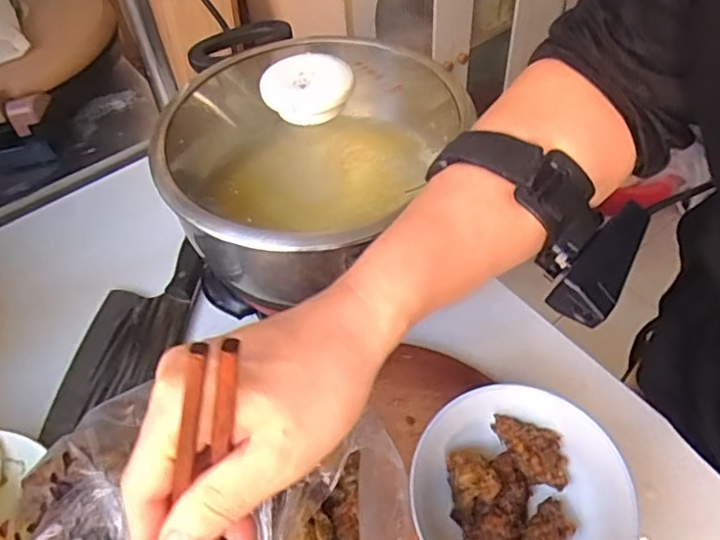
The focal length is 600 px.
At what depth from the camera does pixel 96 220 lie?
648 mm

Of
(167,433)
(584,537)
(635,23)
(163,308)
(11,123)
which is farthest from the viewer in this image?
(11,123)

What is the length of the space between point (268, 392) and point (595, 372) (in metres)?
0.37

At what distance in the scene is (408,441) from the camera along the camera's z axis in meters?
0.46

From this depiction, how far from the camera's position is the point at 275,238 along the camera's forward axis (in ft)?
1.25

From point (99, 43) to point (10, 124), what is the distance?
15.7 centimetres

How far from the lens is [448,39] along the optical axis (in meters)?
1.31

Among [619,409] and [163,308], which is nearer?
[619,409]

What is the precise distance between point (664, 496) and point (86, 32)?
76.6cm

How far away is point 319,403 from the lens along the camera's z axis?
9.45 inches

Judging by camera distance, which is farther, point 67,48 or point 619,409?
point 67,48

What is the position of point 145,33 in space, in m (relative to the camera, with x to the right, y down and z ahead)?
(-0.232, -0.256, 0.631)

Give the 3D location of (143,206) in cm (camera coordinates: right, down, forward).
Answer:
(-23.6, -7.1, 65.5)

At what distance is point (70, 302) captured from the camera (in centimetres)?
59.2

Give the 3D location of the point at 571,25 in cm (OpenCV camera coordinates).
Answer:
(11.5, -13.3, 31.1)

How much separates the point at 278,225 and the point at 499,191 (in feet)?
0.78

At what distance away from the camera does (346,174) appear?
1.710 ft

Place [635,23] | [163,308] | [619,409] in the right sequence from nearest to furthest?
[635,23]
[619,409]
[163,308]

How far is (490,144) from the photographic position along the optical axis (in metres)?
0.29

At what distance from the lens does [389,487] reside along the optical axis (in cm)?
32.6

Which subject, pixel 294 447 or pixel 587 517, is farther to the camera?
pixel 587 517

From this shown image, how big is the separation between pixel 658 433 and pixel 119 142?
0.62m

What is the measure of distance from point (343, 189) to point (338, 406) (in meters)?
0.29
